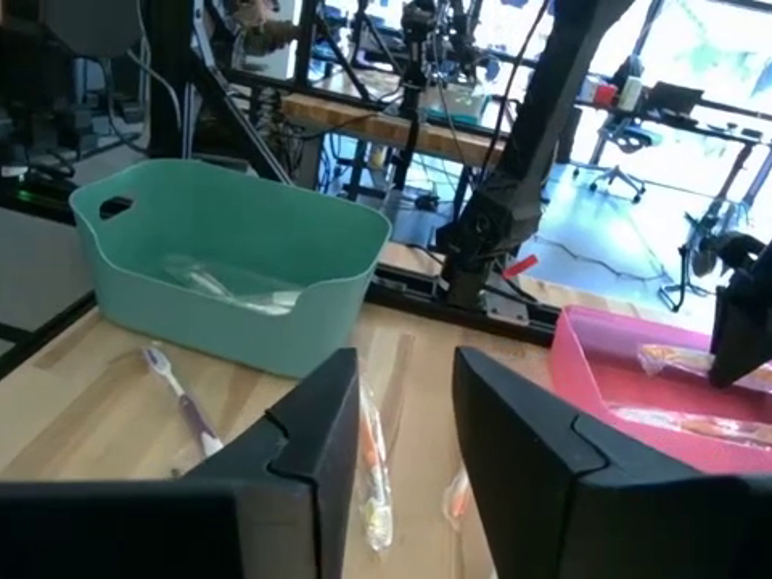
Question: Determine the physical width of the green bin. Answer in a sentence.
Answer: To fit around the green bin, the fingers should spread 9.8 inches.

Question: depth of the toothbrush
Answer in a sentence.
Answer: Measured from the camera, the toothbrush is 16.1 inches away.

Question: Tell me the distance from the viewpoint to the green bin. Answer in a sentence.
Answer: The depth of the green bin is 23.3 inches.

